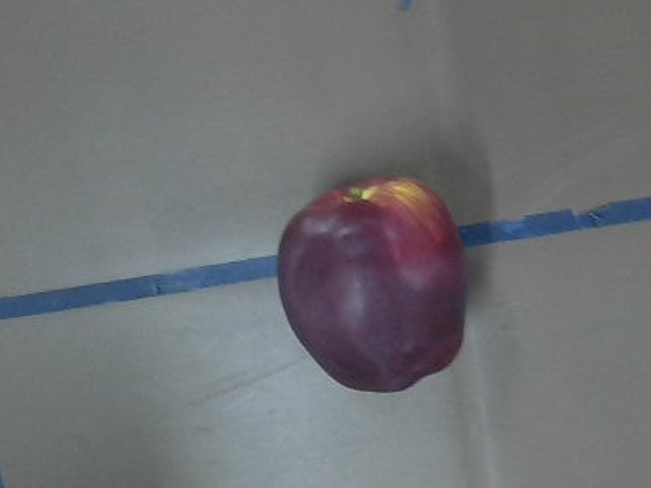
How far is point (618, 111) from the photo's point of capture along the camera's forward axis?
320mm

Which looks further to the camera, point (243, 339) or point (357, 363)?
point (243, 339)

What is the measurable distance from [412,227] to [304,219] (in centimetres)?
4.1

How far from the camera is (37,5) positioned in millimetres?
335

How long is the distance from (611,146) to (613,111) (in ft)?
0.05

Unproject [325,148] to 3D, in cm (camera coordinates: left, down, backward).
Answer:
(0.0, -4.2, -33.4)

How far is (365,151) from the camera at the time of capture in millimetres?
332

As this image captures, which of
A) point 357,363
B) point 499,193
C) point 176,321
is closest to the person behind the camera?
point 357,363

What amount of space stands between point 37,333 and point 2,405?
42 millimetres

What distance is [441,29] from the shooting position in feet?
1.06

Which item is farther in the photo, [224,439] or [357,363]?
[224,439]

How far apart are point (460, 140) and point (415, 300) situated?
8.8 cm

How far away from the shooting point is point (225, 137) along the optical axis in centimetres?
33.6

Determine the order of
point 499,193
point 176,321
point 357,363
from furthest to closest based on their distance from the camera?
1. point 176,321
2. point 499,193
3. point 357,363

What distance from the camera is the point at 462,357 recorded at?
1.122ft

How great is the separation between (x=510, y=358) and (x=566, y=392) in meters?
0.03

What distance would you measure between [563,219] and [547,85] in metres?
0.06

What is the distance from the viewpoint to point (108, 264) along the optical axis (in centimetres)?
34.9

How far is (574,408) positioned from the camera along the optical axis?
340 millimetres

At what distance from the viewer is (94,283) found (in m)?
0.35

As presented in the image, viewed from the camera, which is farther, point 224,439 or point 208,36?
point 224,439

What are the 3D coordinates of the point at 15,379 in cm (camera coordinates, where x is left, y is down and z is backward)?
(14.9, 6.6, -36.2)

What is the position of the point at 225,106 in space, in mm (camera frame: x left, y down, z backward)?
(43, -60, -334)
